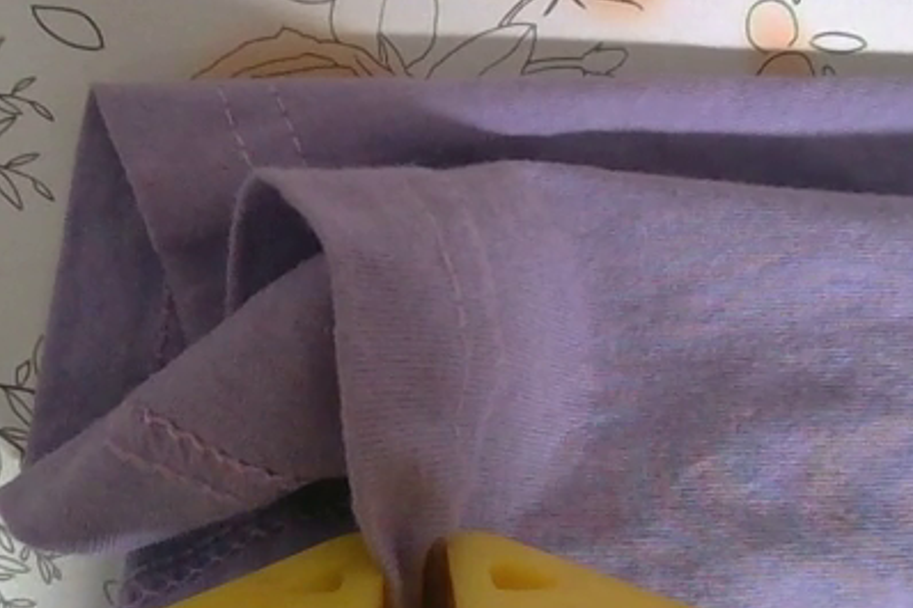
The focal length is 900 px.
Counting only the direction the gripper points, the purple cloth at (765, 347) is ahead of the jaw tips by 34 mm.
Lining up the fingers on the purple cloth means moving them 47 mm to the right and 6 mm up.
